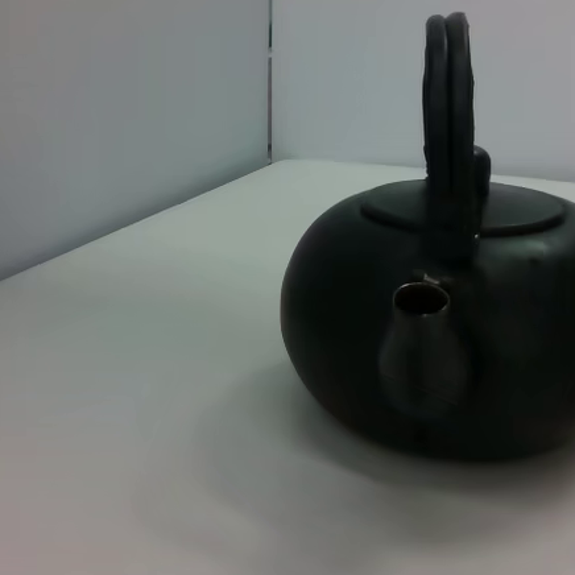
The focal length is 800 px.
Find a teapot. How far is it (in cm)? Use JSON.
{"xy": [472, 348], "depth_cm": 25.2}
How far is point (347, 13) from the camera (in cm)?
72.0
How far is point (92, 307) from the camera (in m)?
0.452
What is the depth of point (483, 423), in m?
0.269
